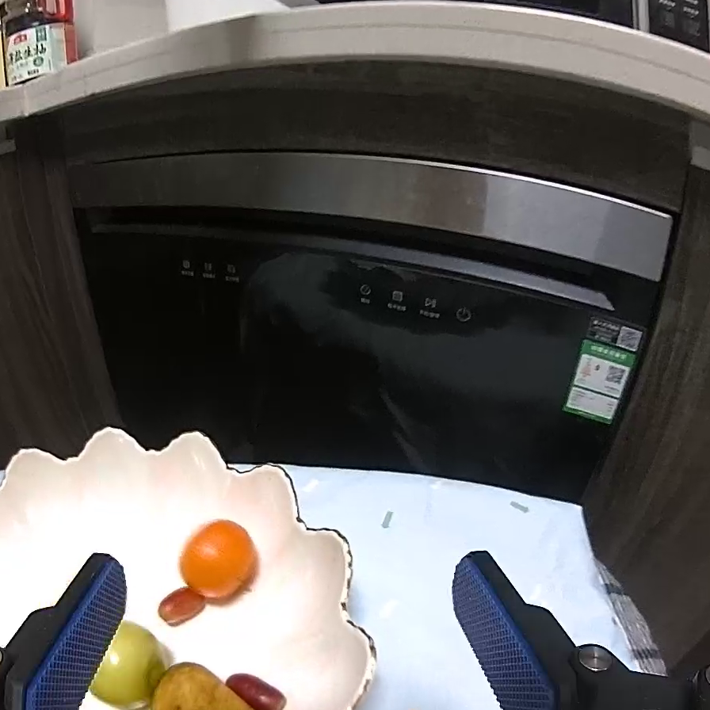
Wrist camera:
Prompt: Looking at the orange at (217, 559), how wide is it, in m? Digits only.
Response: 0.044

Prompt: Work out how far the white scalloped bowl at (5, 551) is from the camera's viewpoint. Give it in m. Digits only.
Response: 0.276

